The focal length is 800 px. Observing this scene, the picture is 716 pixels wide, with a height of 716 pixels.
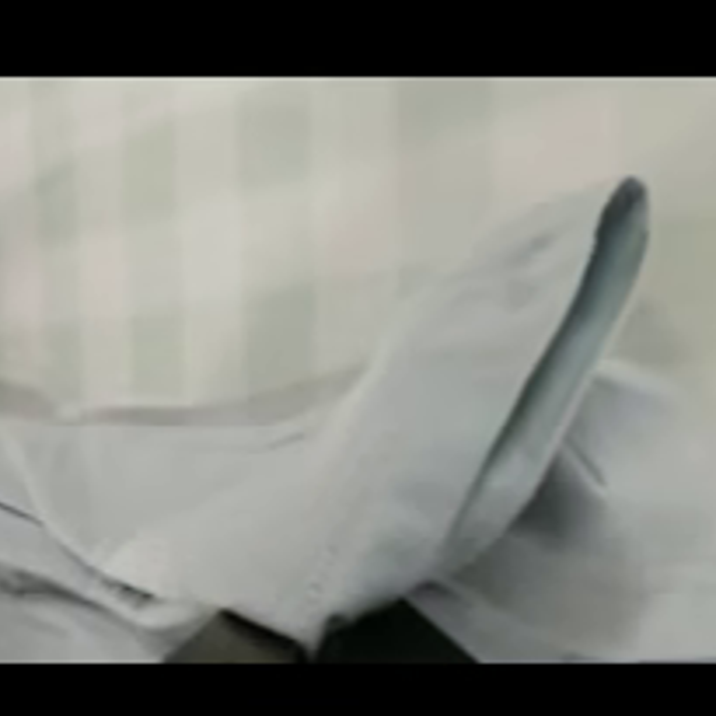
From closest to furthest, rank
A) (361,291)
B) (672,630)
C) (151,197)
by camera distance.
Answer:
(672,630) → (361,291) → (151,197)

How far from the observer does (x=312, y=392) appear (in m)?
0.310

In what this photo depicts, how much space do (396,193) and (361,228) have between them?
1.8 centimetres

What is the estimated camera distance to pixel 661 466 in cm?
22.6

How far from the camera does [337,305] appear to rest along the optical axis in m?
0.303

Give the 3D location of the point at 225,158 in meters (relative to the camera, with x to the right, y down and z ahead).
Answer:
(-0.056, -0.084, 0.344)

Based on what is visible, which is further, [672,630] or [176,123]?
[176,123]

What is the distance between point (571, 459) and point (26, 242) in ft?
1.105

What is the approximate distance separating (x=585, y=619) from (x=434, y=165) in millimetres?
154

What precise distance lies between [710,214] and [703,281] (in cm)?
1.7

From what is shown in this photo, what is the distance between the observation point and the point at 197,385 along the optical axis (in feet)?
1.155

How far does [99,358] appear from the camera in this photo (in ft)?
1.304

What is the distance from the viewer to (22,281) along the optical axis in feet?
1.462

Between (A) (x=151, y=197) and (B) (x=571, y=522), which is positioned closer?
(B) (x=571, y=522)

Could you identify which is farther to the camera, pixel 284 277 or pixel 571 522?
pixel 284 277

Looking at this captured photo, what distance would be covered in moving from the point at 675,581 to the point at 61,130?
0.361 meters

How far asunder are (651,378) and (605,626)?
0.071 meters

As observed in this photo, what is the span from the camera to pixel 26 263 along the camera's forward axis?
0.444 m

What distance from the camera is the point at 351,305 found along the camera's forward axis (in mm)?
299

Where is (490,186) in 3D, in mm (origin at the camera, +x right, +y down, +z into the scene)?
(42, -55, 265)

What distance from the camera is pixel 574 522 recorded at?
23.4 cm

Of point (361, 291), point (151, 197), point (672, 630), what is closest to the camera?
point (672, 630)

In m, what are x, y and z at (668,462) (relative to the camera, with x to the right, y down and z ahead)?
(0.086, 0.029, 0.226)
